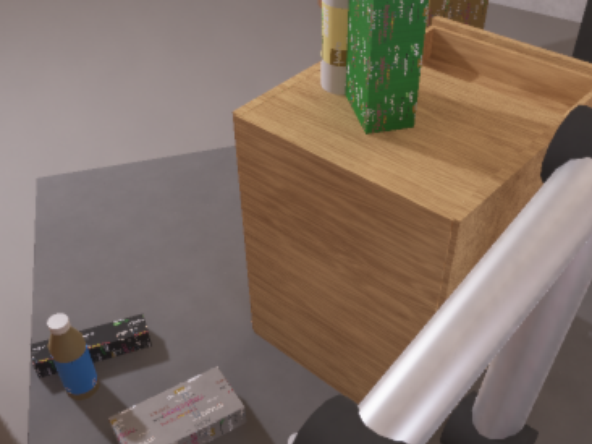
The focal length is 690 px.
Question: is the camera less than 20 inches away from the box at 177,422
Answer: No

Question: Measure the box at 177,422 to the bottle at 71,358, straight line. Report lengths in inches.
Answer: 7.2

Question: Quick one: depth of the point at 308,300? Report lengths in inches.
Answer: 39.3

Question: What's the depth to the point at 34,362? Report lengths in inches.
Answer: 42.5

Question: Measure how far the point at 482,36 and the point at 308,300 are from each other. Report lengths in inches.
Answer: 19.1

